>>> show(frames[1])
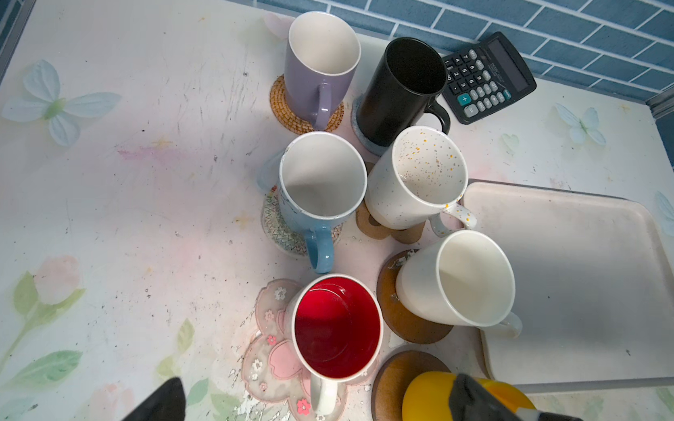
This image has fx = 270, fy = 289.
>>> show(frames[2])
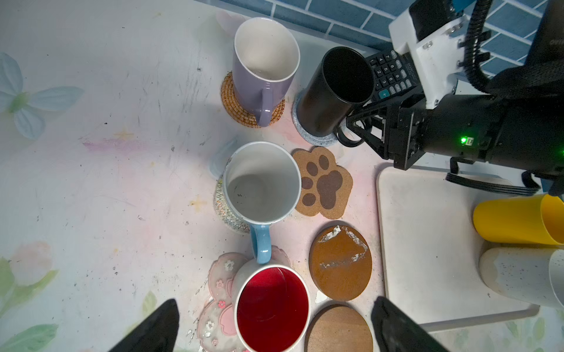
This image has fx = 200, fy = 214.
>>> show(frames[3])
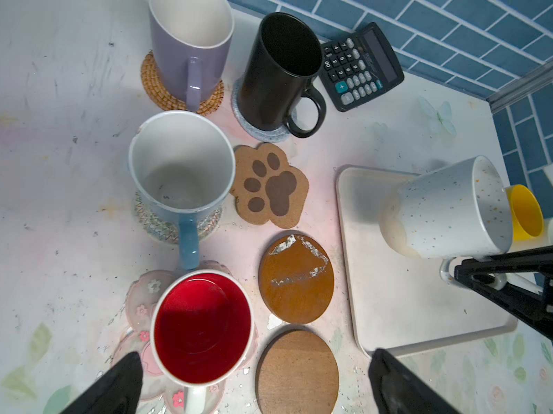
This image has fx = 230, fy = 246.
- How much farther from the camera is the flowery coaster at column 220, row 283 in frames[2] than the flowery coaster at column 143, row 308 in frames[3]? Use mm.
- 45 millimetres
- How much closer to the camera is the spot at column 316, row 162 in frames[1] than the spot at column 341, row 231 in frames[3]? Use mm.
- 67 millimetres
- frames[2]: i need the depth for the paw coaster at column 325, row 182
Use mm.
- 342 millimetres
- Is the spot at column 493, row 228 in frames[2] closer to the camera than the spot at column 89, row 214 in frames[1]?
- nope
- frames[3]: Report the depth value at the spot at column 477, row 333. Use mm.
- 436 millimetres
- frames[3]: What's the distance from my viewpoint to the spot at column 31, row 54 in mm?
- 253 millimetres
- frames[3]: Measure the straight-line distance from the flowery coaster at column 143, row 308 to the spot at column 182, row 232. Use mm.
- 113 millimetres
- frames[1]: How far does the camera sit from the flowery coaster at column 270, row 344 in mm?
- 284 millimetres
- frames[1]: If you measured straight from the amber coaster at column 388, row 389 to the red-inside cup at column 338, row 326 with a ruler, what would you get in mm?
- 86 millimetres
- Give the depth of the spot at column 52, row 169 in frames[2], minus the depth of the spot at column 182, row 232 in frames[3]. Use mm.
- 65 millimetres
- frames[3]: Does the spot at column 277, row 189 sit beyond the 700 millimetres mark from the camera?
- nope
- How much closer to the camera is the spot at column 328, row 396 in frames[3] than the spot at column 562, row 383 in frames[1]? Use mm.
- 94 millimetres
